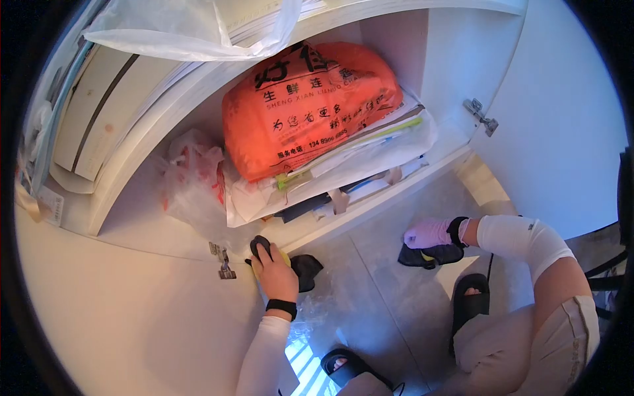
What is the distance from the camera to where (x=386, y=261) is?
53.9 cm

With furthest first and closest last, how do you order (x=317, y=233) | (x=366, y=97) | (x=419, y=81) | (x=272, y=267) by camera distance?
(x=317, y=233), (x=272, y=267), (x=419, y=81), (x=366, y=97)

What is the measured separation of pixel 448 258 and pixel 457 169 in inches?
14.80

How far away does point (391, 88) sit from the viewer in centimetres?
29.6

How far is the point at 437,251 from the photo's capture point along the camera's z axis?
475mm

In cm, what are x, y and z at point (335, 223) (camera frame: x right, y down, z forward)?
(3.0, 6.4, 51.8)

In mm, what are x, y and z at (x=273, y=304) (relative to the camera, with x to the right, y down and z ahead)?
(-104, 216, 366)

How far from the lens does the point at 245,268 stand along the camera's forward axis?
1.601ft

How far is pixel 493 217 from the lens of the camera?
271 mm

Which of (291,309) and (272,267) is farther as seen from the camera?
(272,267)

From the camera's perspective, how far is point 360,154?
39.5 centimetres

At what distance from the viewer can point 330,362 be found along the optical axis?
44.9cm

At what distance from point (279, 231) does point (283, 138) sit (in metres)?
0.293

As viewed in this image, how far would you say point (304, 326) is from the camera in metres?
0.495

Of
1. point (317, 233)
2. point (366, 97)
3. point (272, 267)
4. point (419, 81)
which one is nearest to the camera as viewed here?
point (366, 97)

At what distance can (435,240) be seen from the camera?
1.300 feet

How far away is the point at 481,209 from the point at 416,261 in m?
0.296

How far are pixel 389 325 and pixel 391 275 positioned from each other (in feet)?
0.504

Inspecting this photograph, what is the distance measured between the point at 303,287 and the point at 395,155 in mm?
414

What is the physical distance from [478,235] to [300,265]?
430 mm

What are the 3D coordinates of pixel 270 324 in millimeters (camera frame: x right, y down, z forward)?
(-96, 226, 306)

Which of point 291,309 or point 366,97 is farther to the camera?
point 291,309
